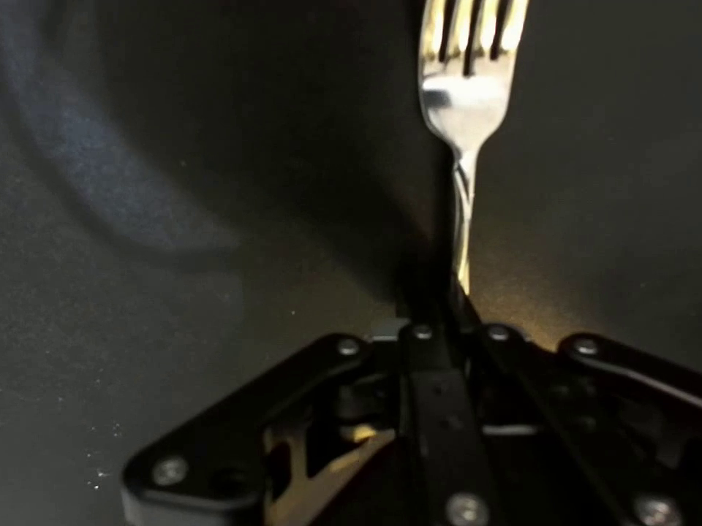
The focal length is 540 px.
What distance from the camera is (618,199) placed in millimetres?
170

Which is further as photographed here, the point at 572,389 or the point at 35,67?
the point at 35,67

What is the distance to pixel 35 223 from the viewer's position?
155 mm

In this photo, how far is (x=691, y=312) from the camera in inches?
7.52

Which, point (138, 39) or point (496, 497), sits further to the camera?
point (138, 39)

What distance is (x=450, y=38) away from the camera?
0.465 feet

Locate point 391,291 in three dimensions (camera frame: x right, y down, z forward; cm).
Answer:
(1.3, 0.9, 17.6)

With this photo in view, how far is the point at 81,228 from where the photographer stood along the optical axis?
6.18 inches

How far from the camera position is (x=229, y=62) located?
0.466ft

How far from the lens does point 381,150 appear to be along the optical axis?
0.511 ft

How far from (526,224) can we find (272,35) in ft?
0.310

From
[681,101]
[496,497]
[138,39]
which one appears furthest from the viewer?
[681,101]

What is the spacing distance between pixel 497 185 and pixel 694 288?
8.3 centimetres

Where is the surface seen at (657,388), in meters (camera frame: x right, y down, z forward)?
(0.060, 0.025, 0.107)

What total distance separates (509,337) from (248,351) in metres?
0.090

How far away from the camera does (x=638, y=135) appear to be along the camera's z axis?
0.530ft

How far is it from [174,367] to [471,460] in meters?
0.128

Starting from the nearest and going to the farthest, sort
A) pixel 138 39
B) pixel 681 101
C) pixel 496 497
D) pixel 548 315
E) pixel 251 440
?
pixel 496 497 → pixel 251 440 → pixel 138 39 → pixel 681 101 → pixel 548 315

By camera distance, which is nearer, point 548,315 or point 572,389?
point 572,389

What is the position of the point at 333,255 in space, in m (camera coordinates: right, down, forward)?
(-0.006, -0.002, 0.168)

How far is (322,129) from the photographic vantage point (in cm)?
15.2

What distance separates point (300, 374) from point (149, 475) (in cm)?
3.6

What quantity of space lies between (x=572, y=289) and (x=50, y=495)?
8.00 inches
